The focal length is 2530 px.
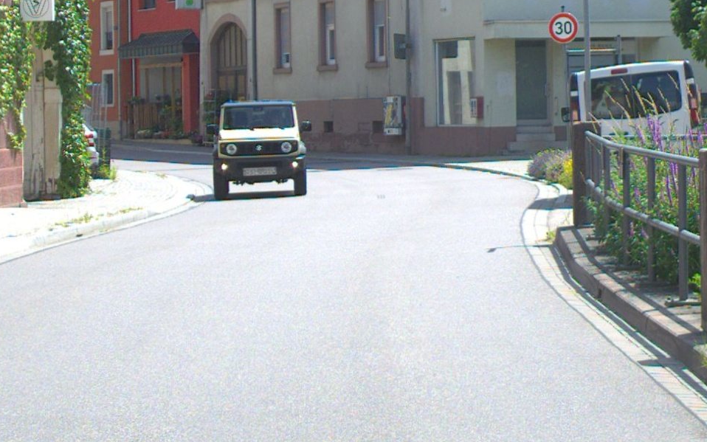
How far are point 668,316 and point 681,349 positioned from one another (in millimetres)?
1215

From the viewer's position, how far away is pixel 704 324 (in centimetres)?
1601

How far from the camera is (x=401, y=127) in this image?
68496 millimetres

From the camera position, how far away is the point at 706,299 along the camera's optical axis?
17.3m

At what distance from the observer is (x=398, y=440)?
11.4 metres

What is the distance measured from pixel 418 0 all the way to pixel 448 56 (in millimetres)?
2209

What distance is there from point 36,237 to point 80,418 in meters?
17.6

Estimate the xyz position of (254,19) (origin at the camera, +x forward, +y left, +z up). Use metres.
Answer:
(79.70, 3.13, 6.31)

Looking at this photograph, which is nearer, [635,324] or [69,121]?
[635,324]

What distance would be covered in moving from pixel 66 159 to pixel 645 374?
2998 cm

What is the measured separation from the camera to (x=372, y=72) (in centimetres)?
7019

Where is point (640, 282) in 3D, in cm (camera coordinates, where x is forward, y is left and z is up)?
(1940, -220, -47)

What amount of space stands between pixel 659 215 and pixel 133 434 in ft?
29.0

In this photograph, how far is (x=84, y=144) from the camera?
43.4 meters

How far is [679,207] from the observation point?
18722mm

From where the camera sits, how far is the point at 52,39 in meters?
39.2

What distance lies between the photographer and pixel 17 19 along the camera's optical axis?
37.3m

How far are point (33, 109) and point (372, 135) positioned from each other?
106ft

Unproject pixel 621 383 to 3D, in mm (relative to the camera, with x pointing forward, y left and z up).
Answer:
(13798, -1457, -874)
